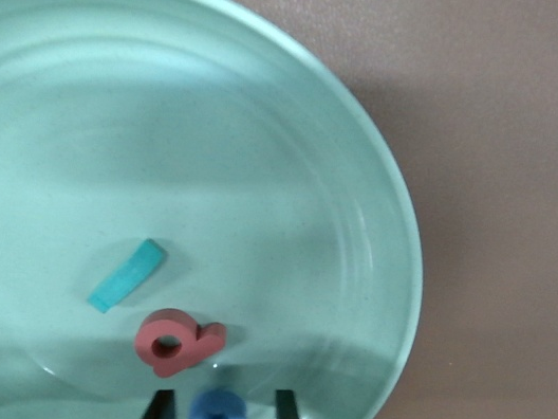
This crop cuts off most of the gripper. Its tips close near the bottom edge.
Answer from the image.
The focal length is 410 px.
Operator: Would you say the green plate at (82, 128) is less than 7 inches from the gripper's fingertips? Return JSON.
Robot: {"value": true}
